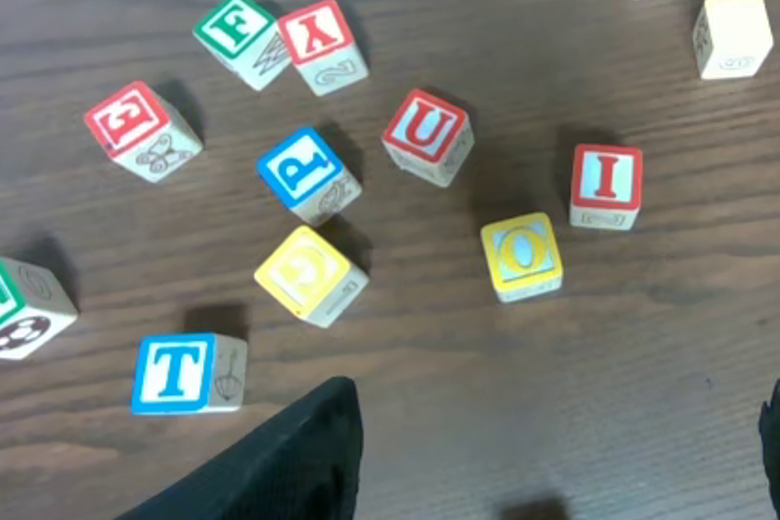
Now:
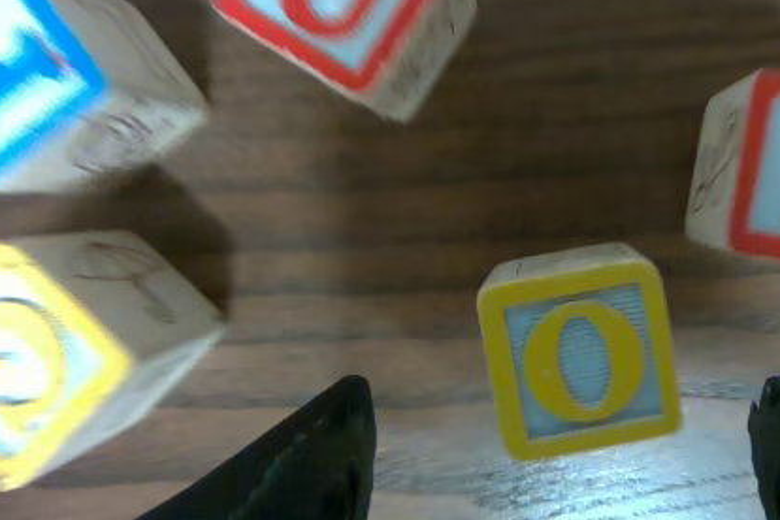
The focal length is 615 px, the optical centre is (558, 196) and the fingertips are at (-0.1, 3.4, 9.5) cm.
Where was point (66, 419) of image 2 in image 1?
[323, 290]
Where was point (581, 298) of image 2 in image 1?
[519, 228]
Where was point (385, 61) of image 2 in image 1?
[443, 153]
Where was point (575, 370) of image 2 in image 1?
[519, 255]
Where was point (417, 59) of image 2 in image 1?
[454, 155]
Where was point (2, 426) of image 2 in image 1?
[299, 294]
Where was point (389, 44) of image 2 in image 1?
[444, 147]
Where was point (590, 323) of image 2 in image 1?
[523, 237]
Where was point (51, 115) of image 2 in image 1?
[322, 180]
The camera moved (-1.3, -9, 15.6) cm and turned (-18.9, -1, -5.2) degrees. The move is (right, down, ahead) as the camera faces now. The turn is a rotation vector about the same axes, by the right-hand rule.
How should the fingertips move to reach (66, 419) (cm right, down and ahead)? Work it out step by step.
Match in image 1: (323, 290)
Lens distortion: small
With the camera's turn undone = (323, 290) rotated by (18.9, 1, 5.2) degrees = (335, 64)
Shift in y = 64 − 419 = -355 px
Pixels from centre = 64 − 196 = -132 px
Depth = (focal length × move down − pixels from centre × move ahead) / shift = (615 × (-9) − (-132) × 15.6) / (-355) = (-5535 − (-2059.2)) / (-355) = -3475.8 / (-355) = 9.8 cm
Right of the camera ≈ -8.0 cm
Down from the camera ≈ 3.6 cm
Offset = (right, down, depth) − fingertips = (-8.0, 3.6, 9.8) − (-0.1, 3.4, 9.5) = (-7.9, 0.2, 0.3) cm
Between the fingers? no
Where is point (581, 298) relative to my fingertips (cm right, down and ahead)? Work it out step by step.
Match in image 1: (519, 228)
Lens distortion: small
With the camera's turn undone = (519, 228) rotated by (18.9, 1, 5.2) degrees = (535, 18)
Shift in y = 18 − 298 = -280 px
Pixels from centre = 18 − 196 = -178 px
Depth = (focal length × move down − pixels from centre × move ahead) / shift = (615 × (-9) − (-178) × 15.6) / (-280) = (-5535 − (-2776.8)) / (-280) = -2758.2 / (-280) = 9.9 cm
Right of the camera = (x − centre x) × depth / focal length = (581 − 558) × 9.9 / 615 = 0.4 cm
Down from the camera = (y − centre y) × depth / focal length = (298 − 196) × 9.9 / 615 = 1.6 cm
Offset = (right, down, depth) − fingertips = (0.4, 1.6, 9.9) − (-0.1, 3.4, 9.5) = (0.5, -1.8, 0.4) cm
Between the fingers? maybe
